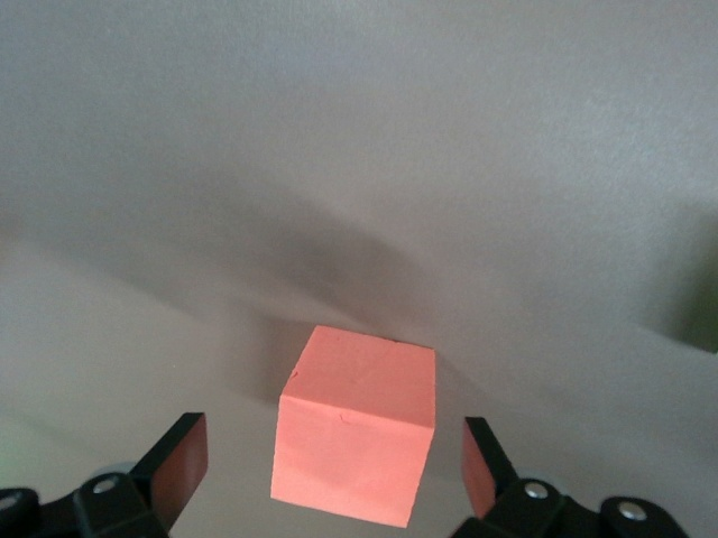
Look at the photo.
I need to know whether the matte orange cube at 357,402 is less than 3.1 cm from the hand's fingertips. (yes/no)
Yes
